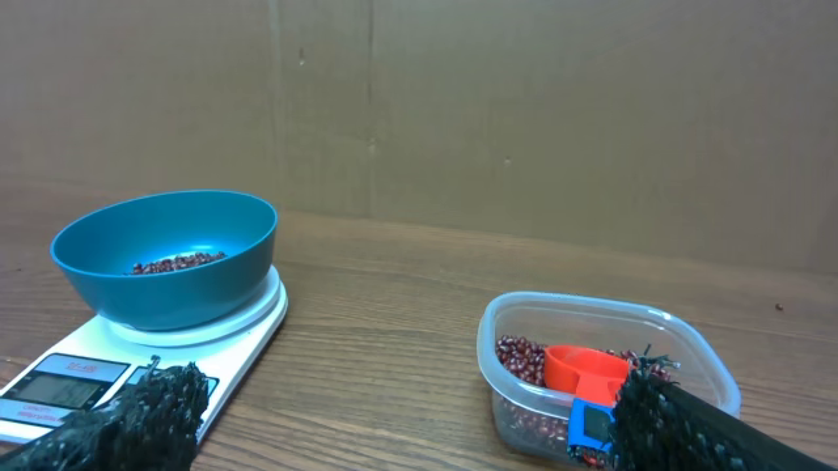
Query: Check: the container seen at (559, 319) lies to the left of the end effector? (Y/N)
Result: N
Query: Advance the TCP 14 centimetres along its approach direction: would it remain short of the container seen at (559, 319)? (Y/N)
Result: Y
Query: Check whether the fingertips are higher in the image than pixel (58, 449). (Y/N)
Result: Y
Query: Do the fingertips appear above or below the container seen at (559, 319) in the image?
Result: below
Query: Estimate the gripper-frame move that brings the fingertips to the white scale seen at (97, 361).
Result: 24.4 centimetres to the left, 15.1 centimetres down, 17.8 centimetres forward
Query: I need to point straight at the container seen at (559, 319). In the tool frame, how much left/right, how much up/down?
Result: 11.5 centimetres to the right, 13.4 centimetres down
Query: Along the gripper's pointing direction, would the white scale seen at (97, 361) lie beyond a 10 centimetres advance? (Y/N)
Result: Y
